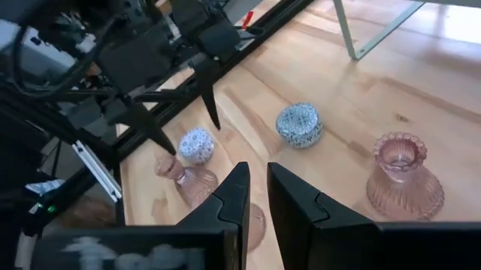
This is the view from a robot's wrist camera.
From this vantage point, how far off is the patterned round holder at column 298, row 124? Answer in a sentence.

As far as I can tell, the patterned round holder at column 298, row 124 is 33.6 cm from the camera.

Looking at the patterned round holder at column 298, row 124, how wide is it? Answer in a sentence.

The patterned round holder at column 298, row 124 measures 5.7 cm across.

